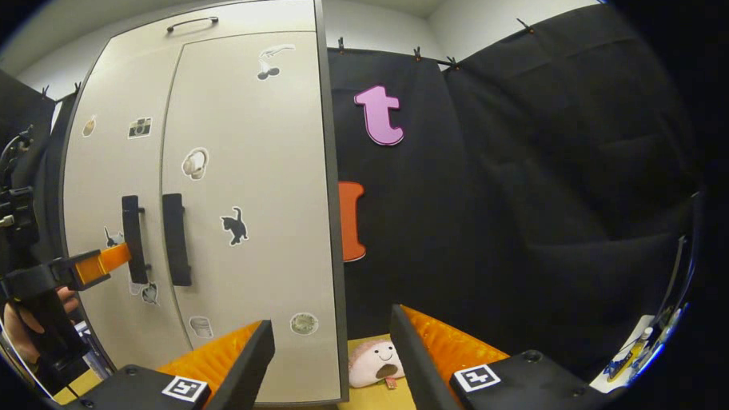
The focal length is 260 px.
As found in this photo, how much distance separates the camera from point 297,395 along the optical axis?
0.37m

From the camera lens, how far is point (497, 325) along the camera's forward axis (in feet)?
2.99

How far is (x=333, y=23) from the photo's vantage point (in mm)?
1413

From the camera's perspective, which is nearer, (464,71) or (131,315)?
(131,315)

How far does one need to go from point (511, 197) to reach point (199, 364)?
3.527ft

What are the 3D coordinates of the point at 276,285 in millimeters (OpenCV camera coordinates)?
(-131, 140, 354)

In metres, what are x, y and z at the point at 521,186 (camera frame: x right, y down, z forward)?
(0.623, -0.083, 0.870)

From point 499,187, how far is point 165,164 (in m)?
1.08

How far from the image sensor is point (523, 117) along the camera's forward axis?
2.648ft

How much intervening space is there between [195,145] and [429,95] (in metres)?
1.05

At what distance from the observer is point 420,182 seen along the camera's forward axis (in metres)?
1.03

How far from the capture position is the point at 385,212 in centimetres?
99.8

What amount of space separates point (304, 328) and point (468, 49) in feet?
6.52

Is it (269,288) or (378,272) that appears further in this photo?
(378,272)

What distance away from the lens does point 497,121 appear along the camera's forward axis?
3.030ft

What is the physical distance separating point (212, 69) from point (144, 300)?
0.47 meters

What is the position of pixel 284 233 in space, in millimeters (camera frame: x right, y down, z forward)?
(-116, 48, 360)

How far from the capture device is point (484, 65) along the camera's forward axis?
90.4 centimetres

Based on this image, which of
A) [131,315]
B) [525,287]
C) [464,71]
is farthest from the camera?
[464,71]

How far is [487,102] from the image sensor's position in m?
0.95

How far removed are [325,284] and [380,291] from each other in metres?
0.67

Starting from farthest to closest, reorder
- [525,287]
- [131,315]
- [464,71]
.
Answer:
[464,71]
[525,287]
[131,315]
